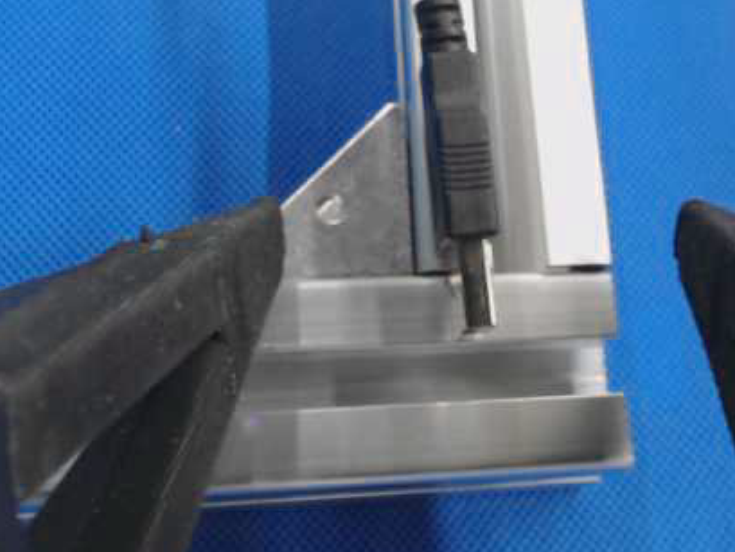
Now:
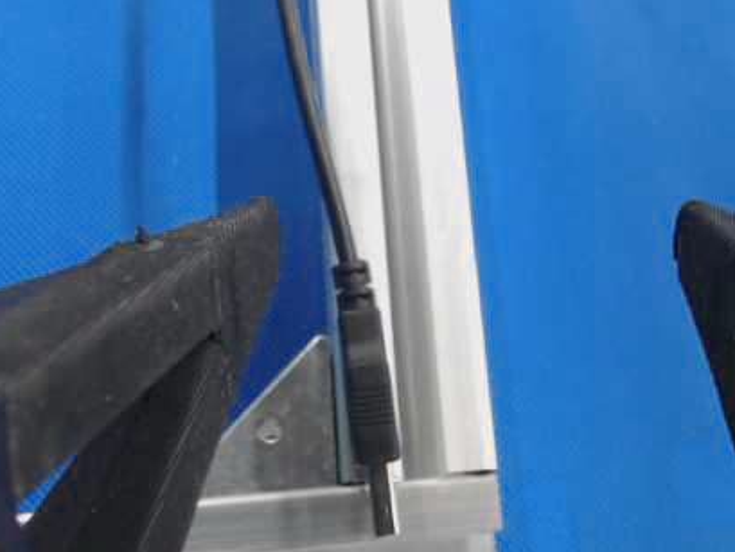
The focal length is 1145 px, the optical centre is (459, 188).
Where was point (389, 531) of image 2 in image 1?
[484, 320]
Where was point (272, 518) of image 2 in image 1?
[335, 309]
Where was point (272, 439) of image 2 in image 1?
[334, 220]
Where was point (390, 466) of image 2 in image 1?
[486, 244]
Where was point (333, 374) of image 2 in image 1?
[409, 145]
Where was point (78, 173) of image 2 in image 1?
out of view
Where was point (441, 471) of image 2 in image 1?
[542, 263]
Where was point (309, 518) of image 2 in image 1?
[380, 313]
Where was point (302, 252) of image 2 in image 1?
[366, 28]
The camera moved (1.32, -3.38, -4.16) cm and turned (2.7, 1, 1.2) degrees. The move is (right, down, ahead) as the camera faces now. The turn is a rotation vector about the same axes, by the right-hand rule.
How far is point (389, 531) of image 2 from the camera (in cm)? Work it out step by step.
Same point in image 1: (484, 320)
Lens distortion: small
With the camera's turn undone = (484, 320) rotated by (-2.7, -1, -1.2) degrees = (467, 375)
Shift in y = 375 - 531 = -156 px
Pixels from centre = 375 - 188 = 187 px
Depth = (focal length * move down - pixels from centre * move ahead) / shift = (1145 * (-3.38) - 187 * (-4.16)) / (-156) = (-3870.1 - (-777.92)) / (-156) = -3092.18 / (-156) = 19.8 cm
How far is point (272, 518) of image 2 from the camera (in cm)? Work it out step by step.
Same point in image 1: (335, 309)
Lens distortion: small
With the camera's turn undone = (335, 309) rotated by (-2.7, -1, -1.2) degrees = (317, 367)
Shift in y = 367 - 518 = -151 px
Pixels from centre = 367 - 188 = 179 px
Depth = (focal length * move down - pixels from centre * move ahead) / shift = (1145 * (-3.38) - 179 * (-4.16)) / (-151) = (-3870.1 - (-744.64)) / (-151) = -3125.46 / (-151) = 20.7 cm
